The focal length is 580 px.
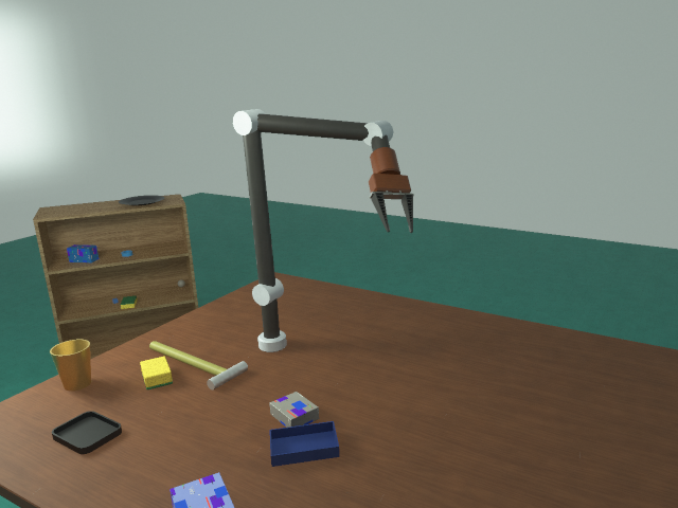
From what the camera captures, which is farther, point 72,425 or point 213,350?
point 213,350

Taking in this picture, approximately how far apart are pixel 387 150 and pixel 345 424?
642 millimetres

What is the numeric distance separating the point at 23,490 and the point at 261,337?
651mm

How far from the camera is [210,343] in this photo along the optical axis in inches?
65.61

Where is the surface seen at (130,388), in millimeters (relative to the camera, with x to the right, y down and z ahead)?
(-507, 330, 1450)

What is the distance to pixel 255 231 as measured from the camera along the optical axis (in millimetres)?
1508

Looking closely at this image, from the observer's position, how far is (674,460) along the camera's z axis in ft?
3.536

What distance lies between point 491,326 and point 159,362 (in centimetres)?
92.3

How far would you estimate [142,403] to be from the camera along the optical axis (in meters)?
1.383

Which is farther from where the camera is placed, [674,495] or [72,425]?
[72,425]

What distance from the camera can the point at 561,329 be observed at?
1637mm

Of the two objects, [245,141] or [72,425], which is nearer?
[72,425]

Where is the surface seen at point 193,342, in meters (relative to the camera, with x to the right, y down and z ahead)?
(-0.414, 0.252, 1.678)

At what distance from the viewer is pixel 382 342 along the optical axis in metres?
1.618

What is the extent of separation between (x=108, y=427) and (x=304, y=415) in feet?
1.410

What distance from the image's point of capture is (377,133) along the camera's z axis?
142.0 cm

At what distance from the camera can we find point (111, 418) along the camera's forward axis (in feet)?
4.367

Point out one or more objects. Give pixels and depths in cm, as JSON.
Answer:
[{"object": "cup", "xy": [73, 364], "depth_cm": 142.8}, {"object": "hammer", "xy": [202, 365], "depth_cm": 150.1}, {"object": "tray", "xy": [303, 443], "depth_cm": 119.5}, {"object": "box", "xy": [293, 410], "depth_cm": 126.6}]
